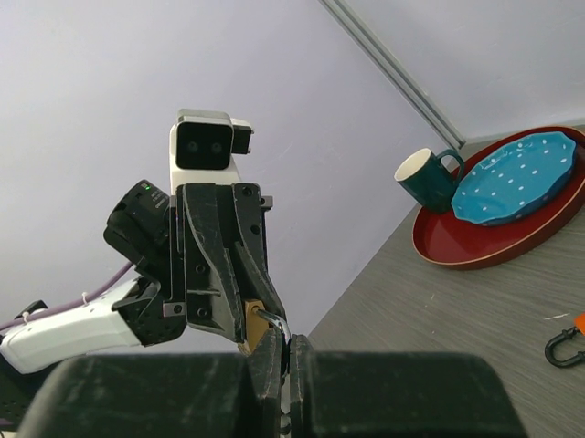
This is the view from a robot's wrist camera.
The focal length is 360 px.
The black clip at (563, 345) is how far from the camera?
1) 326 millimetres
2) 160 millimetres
1)
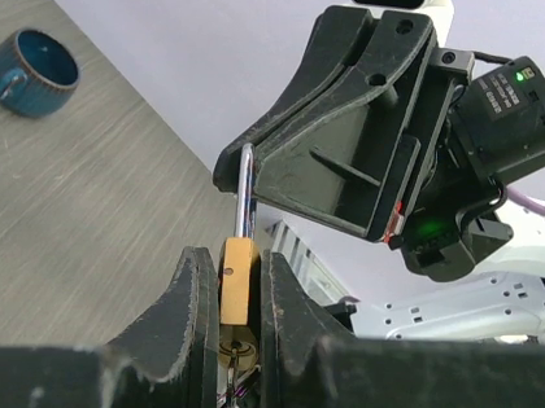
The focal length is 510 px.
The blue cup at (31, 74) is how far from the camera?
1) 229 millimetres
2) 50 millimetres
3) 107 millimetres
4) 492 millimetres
4)
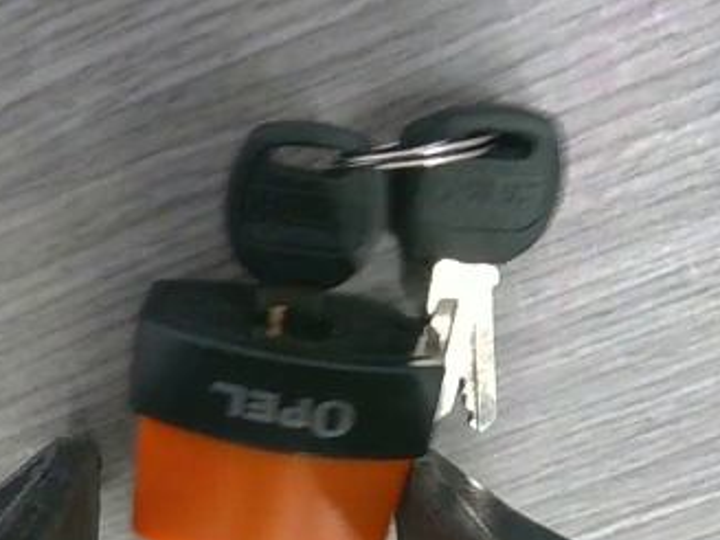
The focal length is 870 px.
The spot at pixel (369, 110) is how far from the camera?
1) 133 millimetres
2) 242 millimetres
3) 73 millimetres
1)
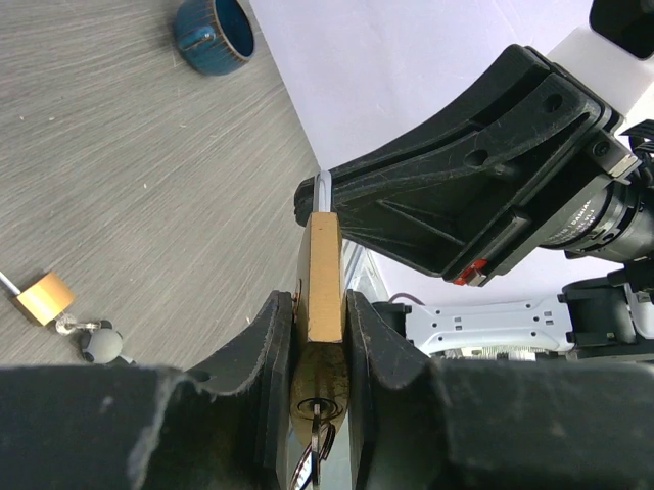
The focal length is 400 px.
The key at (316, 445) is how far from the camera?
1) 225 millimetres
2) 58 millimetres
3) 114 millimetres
3)
